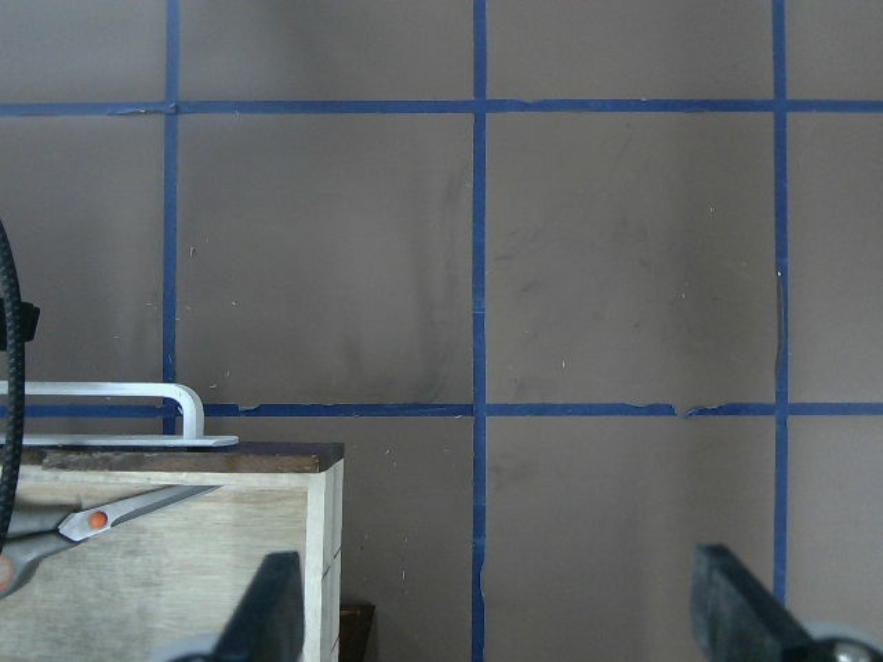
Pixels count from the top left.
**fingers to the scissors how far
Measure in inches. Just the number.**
13.1

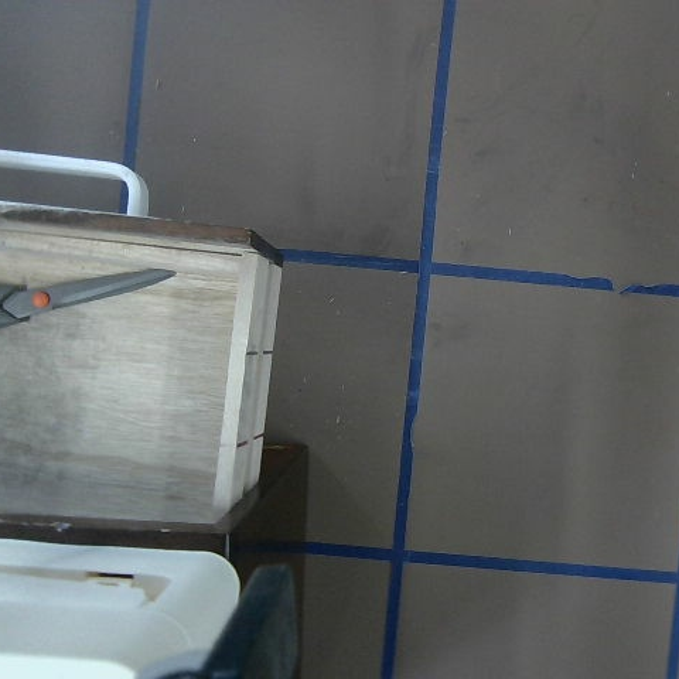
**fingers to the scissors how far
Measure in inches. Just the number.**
14.9

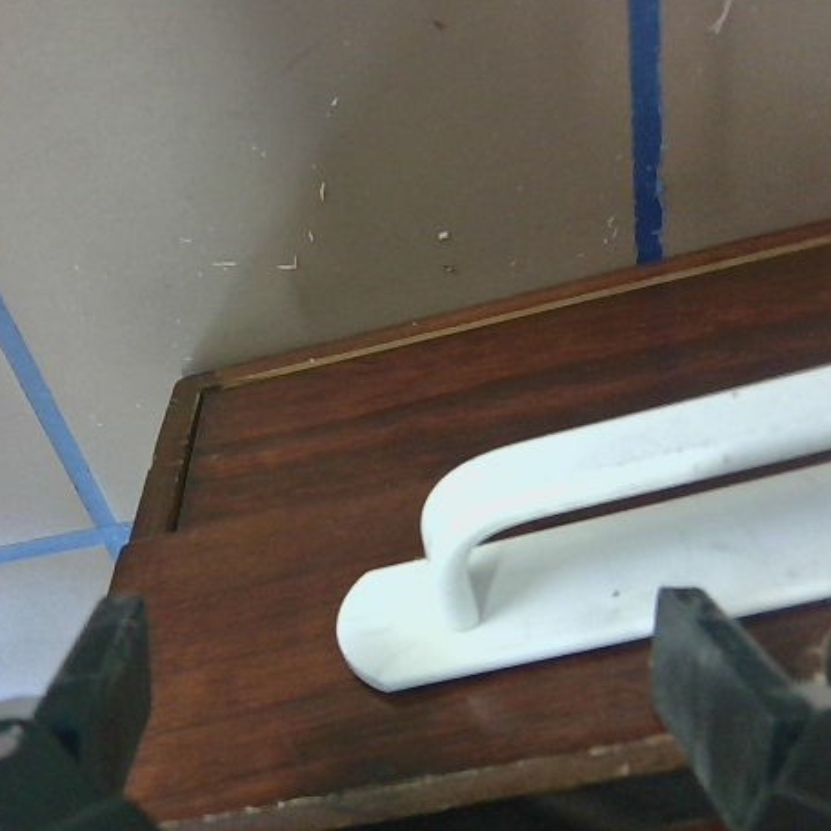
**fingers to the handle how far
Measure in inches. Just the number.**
3.6

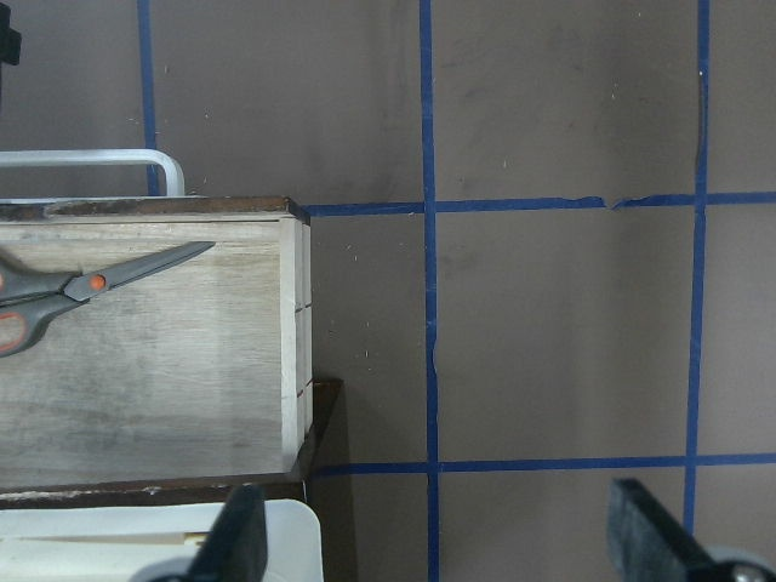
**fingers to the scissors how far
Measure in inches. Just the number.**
13.4

